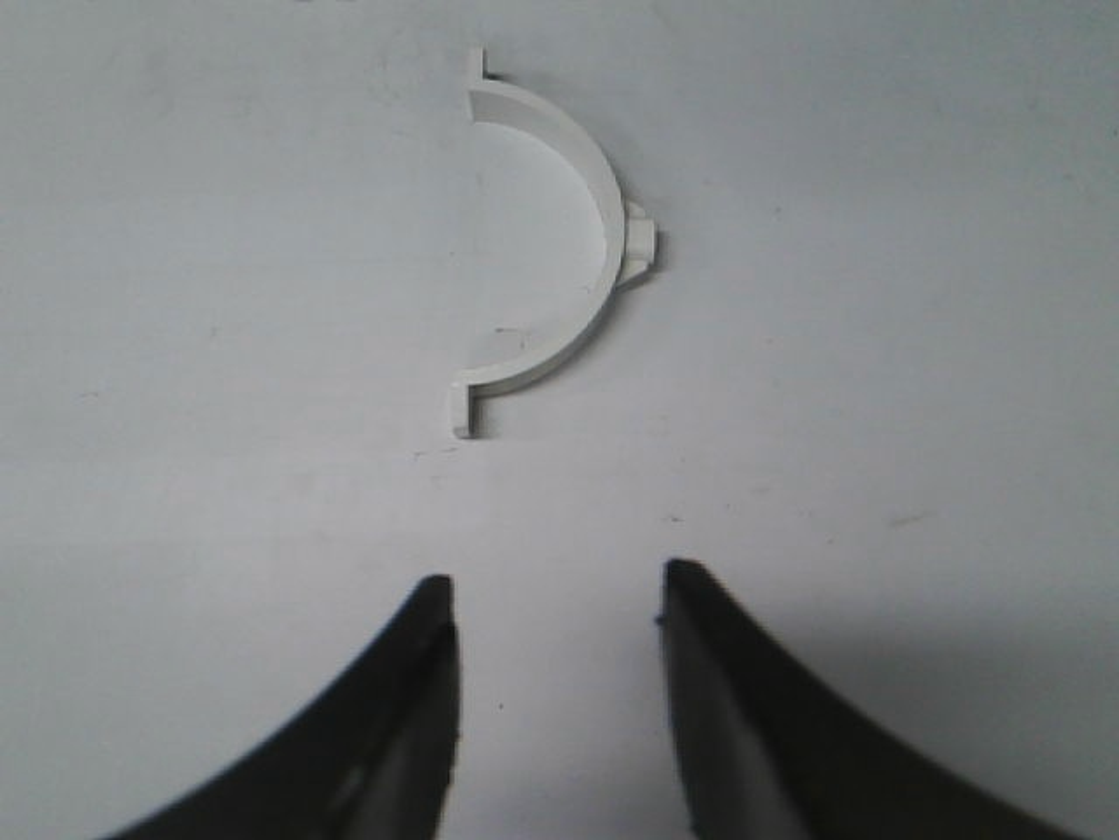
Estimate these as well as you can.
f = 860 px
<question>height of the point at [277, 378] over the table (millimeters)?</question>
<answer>around 0 mm</answer>
